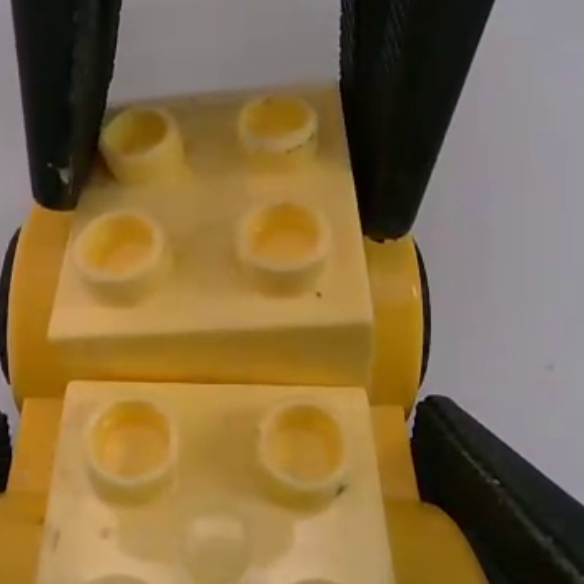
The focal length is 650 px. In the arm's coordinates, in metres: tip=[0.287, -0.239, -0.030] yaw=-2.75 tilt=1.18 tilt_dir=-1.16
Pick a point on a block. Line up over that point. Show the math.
Block: pixel (193, 489)
Going straight down, the gripper lands at: (208, 440)
Gap right in the picture ≈ 0.000 m
Gap up in the picture ≈ -0.016 m
Picture right, in the arm's axes = (cos(yaw), sin(yaw)) = (cos(-2.75), sin(-2.75)) = (-0.924, -0.382)
Picture up, in the arm's axes = (-sin(yaw), cos(yaw)) = (0.382, -0.924)
Move = gap right · picture right + gap up · picture up = 0.000 · (-0.924, -0.382) + (-0.016) · (0.382, -0.924) = (-0.006, 0.015) m
Goal = tip + move = (0.287, -0.239) + (-0.006, 0.015) = (0.281, -0.224) m
Distance to move = √((-0.006)² + 0.015²) = 0.016 m
Already lined up (within 0.02 m)? 0.016 < 0.02, so yes
